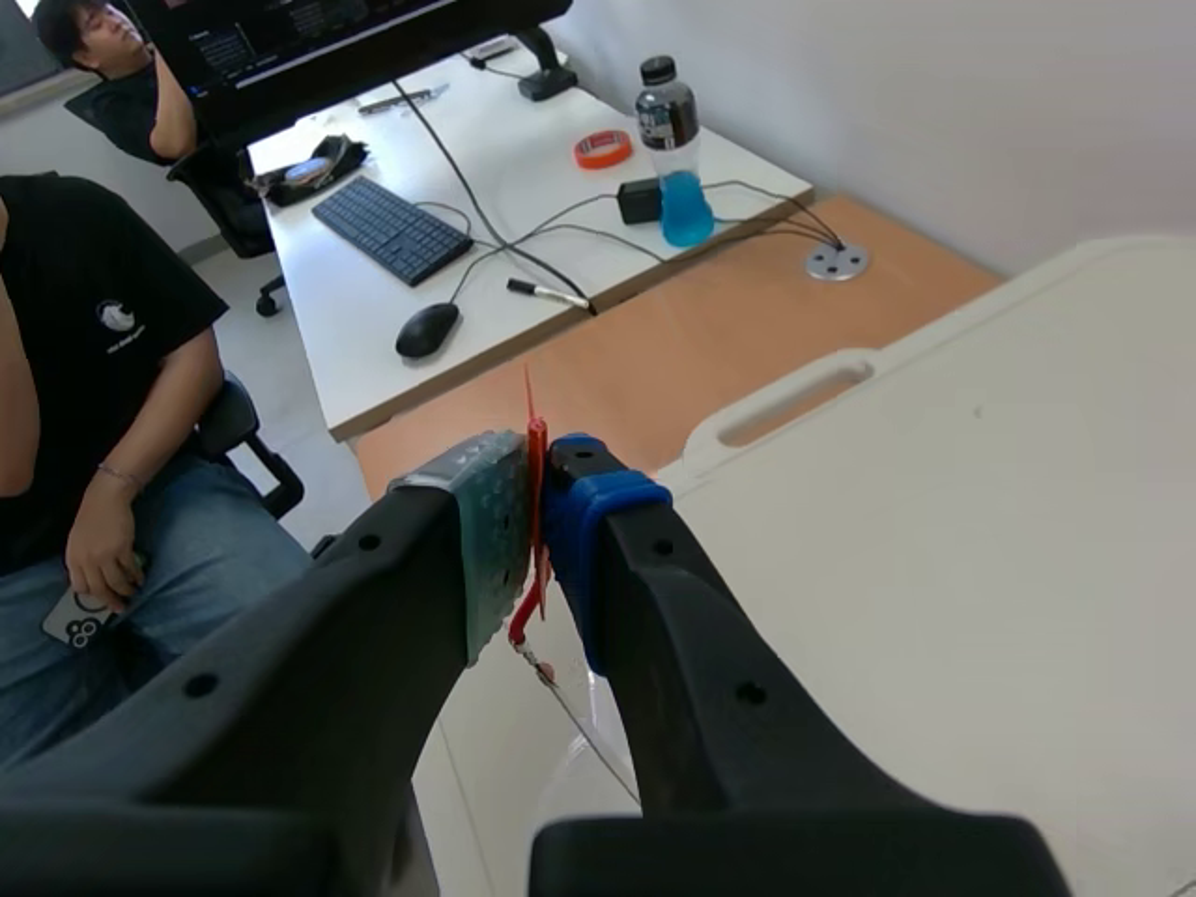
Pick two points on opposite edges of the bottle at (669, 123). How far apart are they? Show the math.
True span ≈ 22.8 cm
Edges: (657, 56), (692, 246)
Span in pixels = √((692 − 657)² + (246 − 56)²) = 193 px
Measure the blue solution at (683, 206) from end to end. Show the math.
True span ≈ 9.3 cm
Edges: (675, 172), (693, 245)
Span in pixels = √((693 − 675)² + (245 − 172)²) = 75 px
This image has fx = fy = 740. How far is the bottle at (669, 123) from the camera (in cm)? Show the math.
Distance = focal length × true span / span in pixels = 740 × 22.8 / 193 = 87.4 cm
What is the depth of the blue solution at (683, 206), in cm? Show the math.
Distance = focal length × true span / span in pixels = 740 × 9.3 / 75 = 91.8 cm
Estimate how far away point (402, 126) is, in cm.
146.9
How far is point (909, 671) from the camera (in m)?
0.313
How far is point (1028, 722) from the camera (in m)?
0.288
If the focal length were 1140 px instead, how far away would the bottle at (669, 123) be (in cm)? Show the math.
Distance = focal length × true span / span in pixels = 1140 × 22.8 / 193 = 134.7 cm
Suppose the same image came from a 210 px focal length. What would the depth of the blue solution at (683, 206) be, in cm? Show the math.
Distance = focal length × true span / span in pixels = 210 × 9.3 / 75 = 26.0 cm
